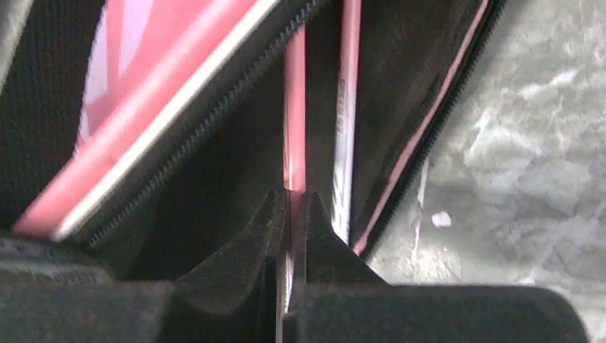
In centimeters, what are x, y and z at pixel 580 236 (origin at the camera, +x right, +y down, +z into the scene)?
(9.5, 2.2, 15.9)

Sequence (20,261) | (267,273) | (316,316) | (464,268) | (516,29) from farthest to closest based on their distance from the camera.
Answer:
(464,268) → (516,29) → (20,261) → (267,273) → (316,316)

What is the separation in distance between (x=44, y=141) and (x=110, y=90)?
3.4cm

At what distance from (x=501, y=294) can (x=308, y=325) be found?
14 millimetres

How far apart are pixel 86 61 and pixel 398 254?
13.4cm

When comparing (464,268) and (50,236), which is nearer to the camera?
(50,236)

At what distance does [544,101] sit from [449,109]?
3.2 centimetres

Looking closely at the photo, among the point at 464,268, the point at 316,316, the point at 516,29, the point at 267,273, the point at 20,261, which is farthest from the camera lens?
the point at 464,268

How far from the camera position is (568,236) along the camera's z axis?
0.16m

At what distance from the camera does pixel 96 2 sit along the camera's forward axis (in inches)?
4.16

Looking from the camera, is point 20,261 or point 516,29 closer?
point 20,261

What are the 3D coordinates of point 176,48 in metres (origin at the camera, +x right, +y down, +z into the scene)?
(-0.026, -0.026, 0.097)

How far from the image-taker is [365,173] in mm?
185

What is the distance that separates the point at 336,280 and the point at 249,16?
5.3 cm

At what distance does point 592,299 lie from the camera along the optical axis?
161mm

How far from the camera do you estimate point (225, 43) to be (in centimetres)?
9.4

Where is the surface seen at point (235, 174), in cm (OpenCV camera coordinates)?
(-2.9, 0.1, 20.2)

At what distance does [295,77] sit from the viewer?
0.530 feet

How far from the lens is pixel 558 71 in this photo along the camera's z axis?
15.3 centimetres

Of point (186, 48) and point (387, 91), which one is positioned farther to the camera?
point (387, 91)

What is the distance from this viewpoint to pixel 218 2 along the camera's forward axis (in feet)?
0.31

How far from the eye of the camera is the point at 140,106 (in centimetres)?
10.0

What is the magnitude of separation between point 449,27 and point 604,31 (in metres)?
0.05
